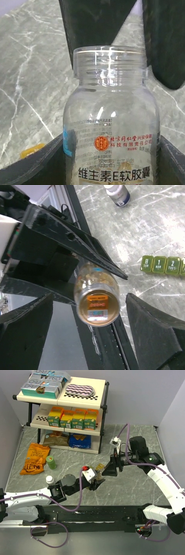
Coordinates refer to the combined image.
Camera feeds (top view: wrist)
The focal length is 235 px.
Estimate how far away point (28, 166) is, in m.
0.090
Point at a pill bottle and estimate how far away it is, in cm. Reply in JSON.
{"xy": [111, 158], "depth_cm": 10.0}
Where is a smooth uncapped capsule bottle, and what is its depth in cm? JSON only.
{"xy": [111, 116], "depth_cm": 10.1}
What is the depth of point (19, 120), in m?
0.444
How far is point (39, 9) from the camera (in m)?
0.700
